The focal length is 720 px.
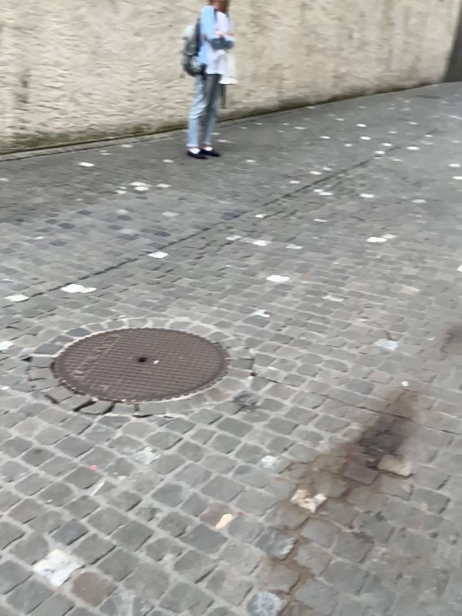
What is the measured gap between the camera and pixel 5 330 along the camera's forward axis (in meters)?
3.24

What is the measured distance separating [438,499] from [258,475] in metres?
0.56

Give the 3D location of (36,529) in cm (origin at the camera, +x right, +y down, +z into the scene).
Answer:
(-54, 62, 197)

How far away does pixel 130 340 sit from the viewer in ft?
10.4

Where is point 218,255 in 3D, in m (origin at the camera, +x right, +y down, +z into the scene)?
(-0.08, -0.32, 4.40)

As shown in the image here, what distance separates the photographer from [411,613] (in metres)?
1.80

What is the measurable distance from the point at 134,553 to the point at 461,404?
145cm

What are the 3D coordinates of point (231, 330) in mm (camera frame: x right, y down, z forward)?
(5, 104, 3351)

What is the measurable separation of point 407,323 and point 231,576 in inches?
75.6

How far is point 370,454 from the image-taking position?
2.42 metres

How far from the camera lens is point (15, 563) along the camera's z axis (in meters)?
1.84

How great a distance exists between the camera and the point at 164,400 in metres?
2.71

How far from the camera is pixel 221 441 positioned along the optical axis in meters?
2.47

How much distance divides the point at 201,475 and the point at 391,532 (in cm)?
61

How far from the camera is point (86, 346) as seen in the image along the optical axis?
3080 mm

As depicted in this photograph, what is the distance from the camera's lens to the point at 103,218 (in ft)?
16.3
